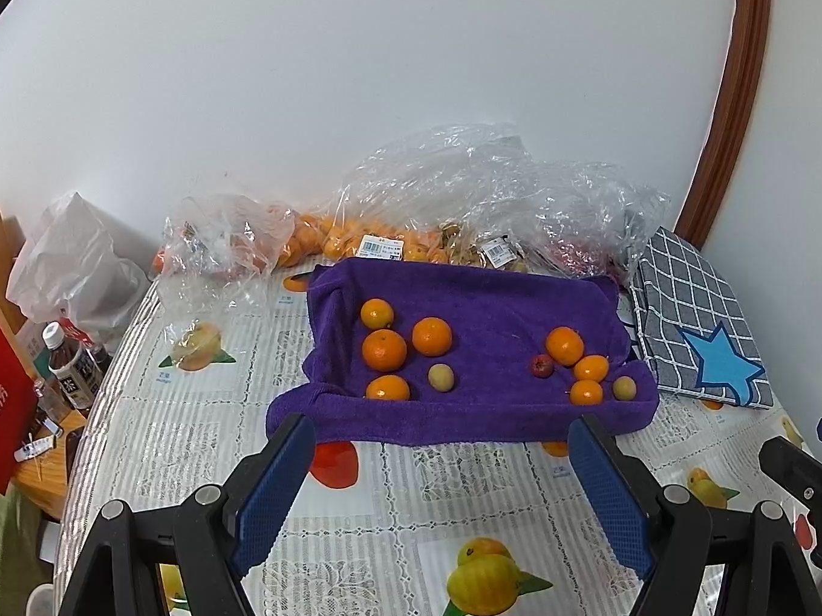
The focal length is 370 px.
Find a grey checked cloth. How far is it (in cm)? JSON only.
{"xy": [678, 290], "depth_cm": 48.8}
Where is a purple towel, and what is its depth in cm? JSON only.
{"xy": [500, 315], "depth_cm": 43.7}
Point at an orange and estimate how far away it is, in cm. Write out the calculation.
Position in the image: (433, 333)
Endpoints: (412, 337), (452, 337)
Size in the image = 452 - 412 = 40 px
True size ≈ 3.9 cm
Depth = focal length * true size / size in the image = 370 * 3.9 / 40 = 36.1 cm
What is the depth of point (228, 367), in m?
0.32
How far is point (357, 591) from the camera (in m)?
0.20
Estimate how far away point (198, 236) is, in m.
0.36
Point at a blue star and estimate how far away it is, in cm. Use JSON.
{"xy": [721, 367], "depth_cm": 40.0}
